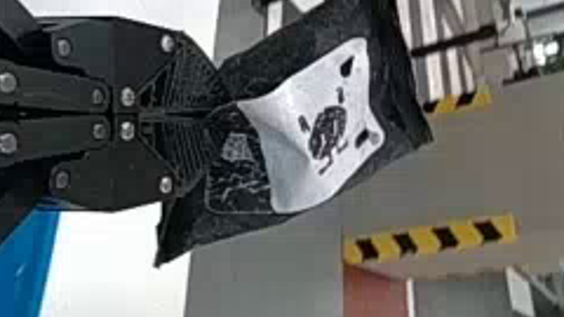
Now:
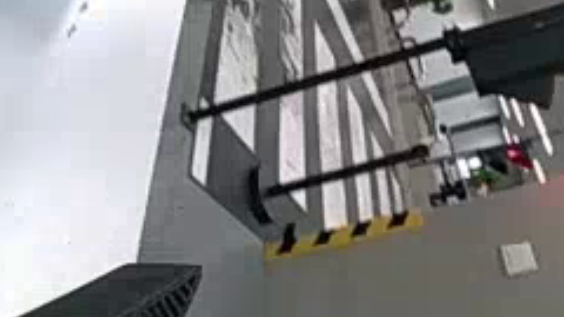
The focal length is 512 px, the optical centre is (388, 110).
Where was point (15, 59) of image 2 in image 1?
out of view
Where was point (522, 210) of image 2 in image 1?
out of view
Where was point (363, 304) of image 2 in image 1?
[432, 176]
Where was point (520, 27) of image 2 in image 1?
out of view
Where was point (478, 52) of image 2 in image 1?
out of view
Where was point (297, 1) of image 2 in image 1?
out of view
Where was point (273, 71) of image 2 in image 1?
out of view
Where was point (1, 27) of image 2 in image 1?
out of view
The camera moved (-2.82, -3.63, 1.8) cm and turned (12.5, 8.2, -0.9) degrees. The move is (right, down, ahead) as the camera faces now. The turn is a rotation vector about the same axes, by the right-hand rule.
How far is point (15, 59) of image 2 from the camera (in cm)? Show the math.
Same point in image 1: out of view, so can't triangulate
Depth: about 39.5 cm
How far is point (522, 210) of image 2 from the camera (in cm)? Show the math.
Same point in image 1: out of view, so can't triangulate
Depth: about 227.7 cm
